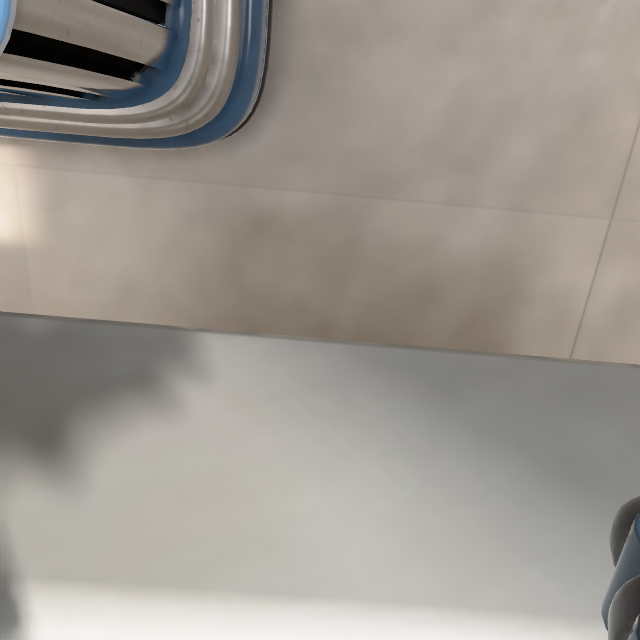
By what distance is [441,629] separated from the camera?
161 millimetres

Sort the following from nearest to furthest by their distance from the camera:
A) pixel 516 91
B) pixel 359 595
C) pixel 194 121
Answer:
pixel 359 595, pixel 194 121, pixel 516 91

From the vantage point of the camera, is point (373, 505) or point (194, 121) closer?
point (373, 505)

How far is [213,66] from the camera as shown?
0.650 metres

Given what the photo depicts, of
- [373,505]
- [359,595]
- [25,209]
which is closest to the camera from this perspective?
[359,595]

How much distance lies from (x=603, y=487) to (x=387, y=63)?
0.726 m

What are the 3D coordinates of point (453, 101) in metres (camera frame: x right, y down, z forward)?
(0.189, -0.309, 0.834)

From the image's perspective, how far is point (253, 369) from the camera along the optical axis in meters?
0.280

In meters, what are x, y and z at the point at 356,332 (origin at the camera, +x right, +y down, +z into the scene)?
(0.061, 0.021, 0.983)

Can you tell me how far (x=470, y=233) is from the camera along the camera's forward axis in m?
0.912

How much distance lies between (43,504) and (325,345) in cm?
15.9

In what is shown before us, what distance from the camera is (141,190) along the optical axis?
2.918 ft

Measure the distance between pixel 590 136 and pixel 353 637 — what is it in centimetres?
86.6

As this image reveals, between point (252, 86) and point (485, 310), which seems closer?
point (252, 86)

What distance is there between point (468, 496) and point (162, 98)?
1.841ft

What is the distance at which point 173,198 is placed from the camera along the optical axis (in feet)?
2.933

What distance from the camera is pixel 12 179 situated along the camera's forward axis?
0.885 metres

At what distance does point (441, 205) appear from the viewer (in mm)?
894

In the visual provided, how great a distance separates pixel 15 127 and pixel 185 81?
0.730ft

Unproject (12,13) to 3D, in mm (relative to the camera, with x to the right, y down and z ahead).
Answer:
(-188, -188, 360)

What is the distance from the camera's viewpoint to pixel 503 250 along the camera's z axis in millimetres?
922

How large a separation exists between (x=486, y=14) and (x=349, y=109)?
217 millimetres

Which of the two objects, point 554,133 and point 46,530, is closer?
point 46,530
